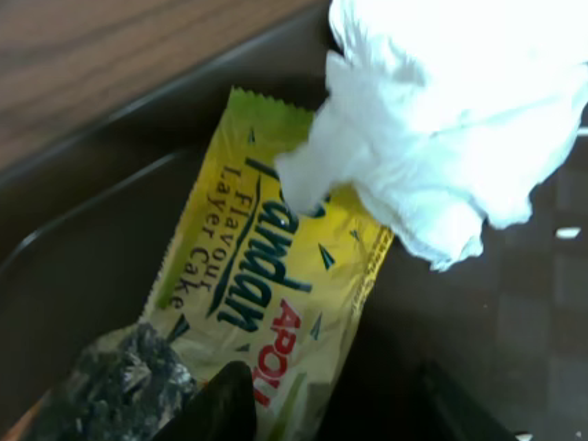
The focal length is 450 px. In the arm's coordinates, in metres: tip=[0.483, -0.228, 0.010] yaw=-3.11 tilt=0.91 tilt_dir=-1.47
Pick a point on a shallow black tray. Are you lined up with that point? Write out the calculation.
Shallow black tray: at (24, 277)
Spot straight below the gripper: (330, 386)
Error right in the picture ≈ -0.087 m
Error up in the picture ≈ 0.030 m
Picture right, in the arm's axes = (cos(yaw), sin(yaw)) = (cos(-3.11), sin(-3.11)) = (-1.000, -0.032)
Picture up, in the arm's axes = (-sin(yaw), cos(yaw)) = (0.032, -1.000)
Move = error right × picture right + error up × picture up = -0.087 × (-1.000, -0.032) + 0.030 × (0.032, -1.000) = (0.088, -0.027) m
Target = tip + move = (0.483, -0.228) + (0.088, -0.027) = (0.571, -0.255) m
Length of the move = √(0.088² + (-0.027)²) = 0.092 m
Lined up (within 0.02 m)? 0.092 ≥ 0.02, so no
